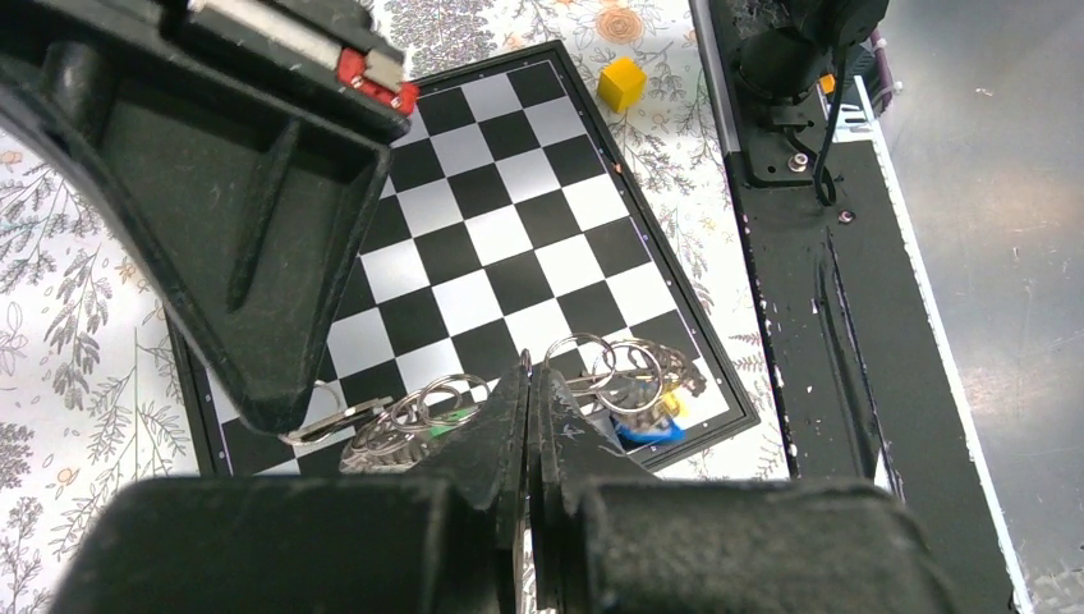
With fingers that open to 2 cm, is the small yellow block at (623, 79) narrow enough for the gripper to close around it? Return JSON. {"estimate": false}
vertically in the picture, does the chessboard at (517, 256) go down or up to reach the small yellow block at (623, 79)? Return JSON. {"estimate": "up"}
